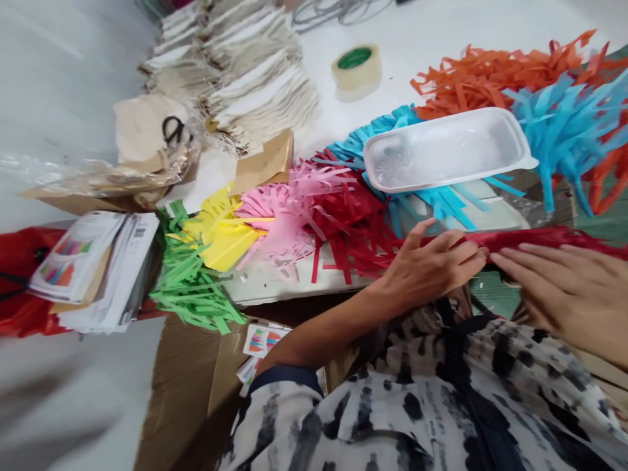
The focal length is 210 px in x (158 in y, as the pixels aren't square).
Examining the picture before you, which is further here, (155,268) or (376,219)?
(155,268)

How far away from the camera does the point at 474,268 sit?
22.3 cm

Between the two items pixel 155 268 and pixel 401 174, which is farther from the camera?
pixel 155 268

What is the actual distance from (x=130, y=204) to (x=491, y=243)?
2.816 feet

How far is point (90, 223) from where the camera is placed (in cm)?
56.0

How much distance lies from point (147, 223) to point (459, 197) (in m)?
0.684

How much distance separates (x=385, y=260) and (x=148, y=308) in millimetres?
618

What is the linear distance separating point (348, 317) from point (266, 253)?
22.2 cm

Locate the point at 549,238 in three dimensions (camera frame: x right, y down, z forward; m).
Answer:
(0.296, 0.004, 0.232)

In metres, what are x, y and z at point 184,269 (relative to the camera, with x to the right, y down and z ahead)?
(-0.261, 0.092, 0.445)

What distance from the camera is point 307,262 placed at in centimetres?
39.6

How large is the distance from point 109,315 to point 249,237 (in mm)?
402

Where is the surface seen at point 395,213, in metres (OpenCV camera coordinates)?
(0.139, -0.049, 0.338)

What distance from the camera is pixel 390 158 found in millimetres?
322

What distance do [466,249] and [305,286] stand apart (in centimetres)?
26.8

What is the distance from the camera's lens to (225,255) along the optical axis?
0.421 meters

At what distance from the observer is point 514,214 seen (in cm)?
27.1

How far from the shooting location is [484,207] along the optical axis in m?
0.285

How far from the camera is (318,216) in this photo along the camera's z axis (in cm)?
34.0

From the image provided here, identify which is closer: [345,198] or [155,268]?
[345,198]

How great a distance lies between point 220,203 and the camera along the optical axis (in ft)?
1.707
